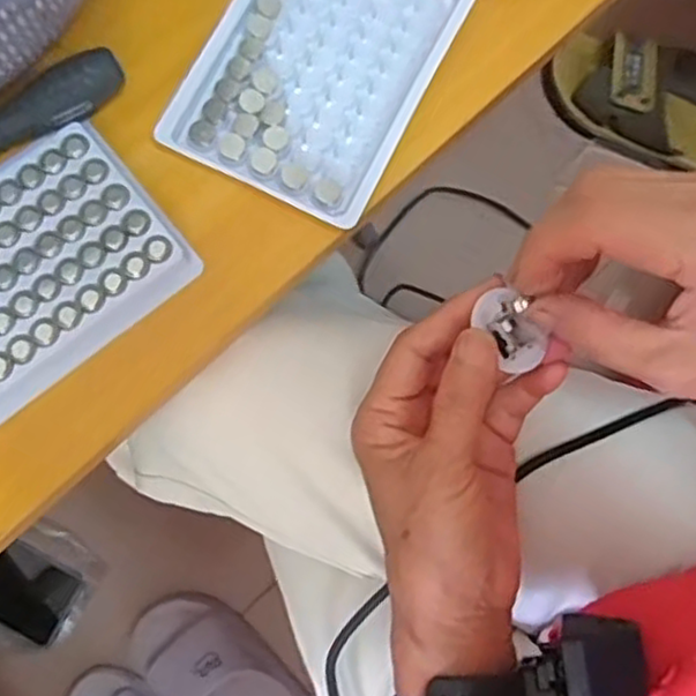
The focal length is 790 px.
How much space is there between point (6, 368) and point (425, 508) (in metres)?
0.176

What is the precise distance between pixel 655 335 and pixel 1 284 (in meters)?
0.253

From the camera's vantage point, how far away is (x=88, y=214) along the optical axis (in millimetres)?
330

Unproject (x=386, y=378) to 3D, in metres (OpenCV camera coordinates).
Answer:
(0.015, 0.012, 0.315)

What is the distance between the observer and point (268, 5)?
0.358m

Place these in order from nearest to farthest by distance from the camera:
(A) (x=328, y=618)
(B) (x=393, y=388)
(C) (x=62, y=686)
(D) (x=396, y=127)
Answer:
(B) (x=393, y=388), (D) (x=396, y=127), (A) (x=328, y=618), (C) (x=62, y=686)

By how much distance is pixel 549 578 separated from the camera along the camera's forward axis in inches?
14.34

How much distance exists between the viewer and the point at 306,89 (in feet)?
1.162

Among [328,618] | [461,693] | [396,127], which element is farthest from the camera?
[328,618]

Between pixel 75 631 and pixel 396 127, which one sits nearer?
pixel 396 127

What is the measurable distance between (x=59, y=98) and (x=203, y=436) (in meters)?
0.157

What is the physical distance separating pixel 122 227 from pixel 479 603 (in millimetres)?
207

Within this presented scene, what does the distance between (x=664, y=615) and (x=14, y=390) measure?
27.6 centimetres

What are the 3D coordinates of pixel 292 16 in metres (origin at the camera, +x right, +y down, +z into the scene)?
(-0.026, -0.151, 0.362)

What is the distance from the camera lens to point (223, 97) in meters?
0.347

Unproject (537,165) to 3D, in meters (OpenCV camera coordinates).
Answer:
(0.211, -0.205, 0.908)

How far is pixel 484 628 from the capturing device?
0.294m

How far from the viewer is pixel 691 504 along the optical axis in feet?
1.206

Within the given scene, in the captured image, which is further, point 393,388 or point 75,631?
point 75,631

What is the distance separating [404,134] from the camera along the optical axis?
0.354 metres

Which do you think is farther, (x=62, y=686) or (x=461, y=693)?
(x=62, y=686)

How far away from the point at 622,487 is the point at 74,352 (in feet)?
0.824

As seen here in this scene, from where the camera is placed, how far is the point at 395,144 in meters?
0.351
